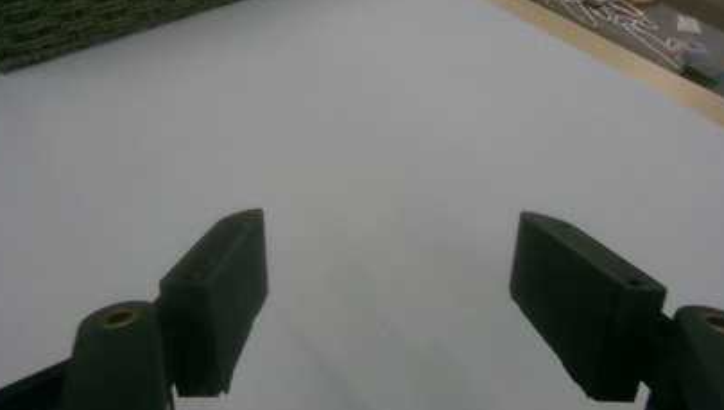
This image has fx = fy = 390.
- Give me the range from the camera to the spot at pixel 685,213.
- Roughly 26.1 cm.
- Give me the range from the camera to the spot at pixel 210,131.
- Roughly 25.9 cm.
- Give me the range from the camera to the spot at pixel 353,153.
- Roughly 26.2 cm.
- Give me the range from the camera to the spot at pixel 112,142.
- Roughly 24.5 cm.
- Give me the range from the camera to the spot at pixel 517,190.
- Roughly 25.8 cm.
- Give me the range from the camera to the spot at pixel 76,321.
- Roughly 17.8 cm.
- Tell me if the spot at pixel 396,169 is beyond 50 cm from the camera. Reply YES or NO.
- NO.
